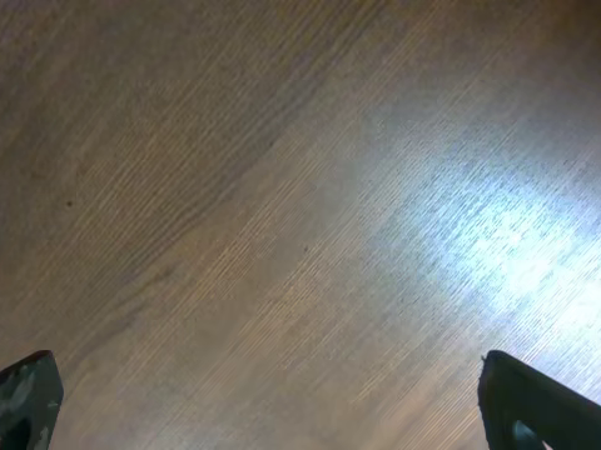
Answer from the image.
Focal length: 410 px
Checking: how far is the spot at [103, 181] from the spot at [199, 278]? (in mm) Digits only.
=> 94
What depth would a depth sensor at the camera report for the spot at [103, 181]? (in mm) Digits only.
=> 265
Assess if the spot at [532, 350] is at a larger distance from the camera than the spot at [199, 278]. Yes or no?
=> yes
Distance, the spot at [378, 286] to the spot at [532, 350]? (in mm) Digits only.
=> 152
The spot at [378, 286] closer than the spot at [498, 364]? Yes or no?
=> no
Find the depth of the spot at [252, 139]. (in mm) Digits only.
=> 276
